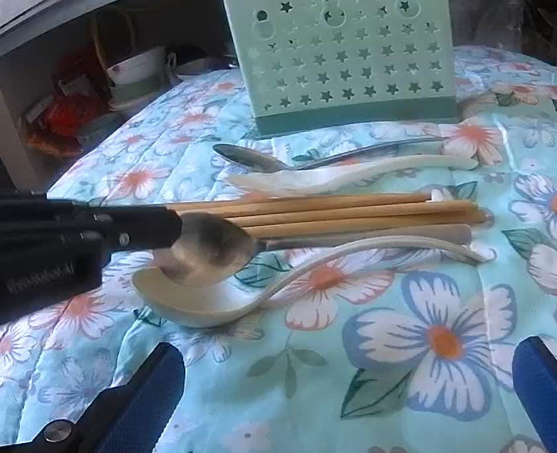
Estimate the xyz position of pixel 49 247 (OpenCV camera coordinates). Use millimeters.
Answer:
(-64, 5, 99)

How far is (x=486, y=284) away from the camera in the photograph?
0.171 metres

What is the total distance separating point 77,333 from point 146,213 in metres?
0.084

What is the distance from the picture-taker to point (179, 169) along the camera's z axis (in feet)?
1.146

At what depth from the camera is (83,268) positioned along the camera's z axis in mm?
109

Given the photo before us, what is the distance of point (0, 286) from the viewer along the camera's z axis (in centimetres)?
8.7

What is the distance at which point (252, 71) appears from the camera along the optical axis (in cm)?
34.3

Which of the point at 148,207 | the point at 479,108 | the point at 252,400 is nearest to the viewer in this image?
the point at 252,400

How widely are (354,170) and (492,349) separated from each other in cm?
15.6

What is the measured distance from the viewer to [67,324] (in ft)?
0.672

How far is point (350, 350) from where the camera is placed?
0.532 feet

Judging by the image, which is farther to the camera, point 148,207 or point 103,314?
point 103,314

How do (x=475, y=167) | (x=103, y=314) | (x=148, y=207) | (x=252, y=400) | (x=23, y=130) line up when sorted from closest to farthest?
1. (x=252, y=400)
2. (x=148, y=207)
3. (x=103, y=314)
4. (x=475, y=167)
5. (x=23, y=130)

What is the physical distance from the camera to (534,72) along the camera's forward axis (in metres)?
0.385

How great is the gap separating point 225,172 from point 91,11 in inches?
20.57

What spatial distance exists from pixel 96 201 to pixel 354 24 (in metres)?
0.260

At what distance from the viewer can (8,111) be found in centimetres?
79.2

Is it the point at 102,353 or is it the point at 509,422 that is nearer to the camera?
the point at 509,422

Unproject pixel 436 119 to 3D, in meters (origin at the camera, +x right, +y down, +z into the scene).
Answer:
(0.129, -0.090, 0.312)

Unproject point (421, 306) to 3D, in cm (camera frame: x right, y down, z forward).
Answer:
(6.3, 3.6, 17.0)

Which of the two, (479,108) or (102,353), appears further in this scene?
(479,108)

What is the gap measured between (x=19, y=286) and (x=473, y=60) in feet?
1.699

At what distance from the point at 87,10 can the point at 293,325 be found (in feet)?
2.226
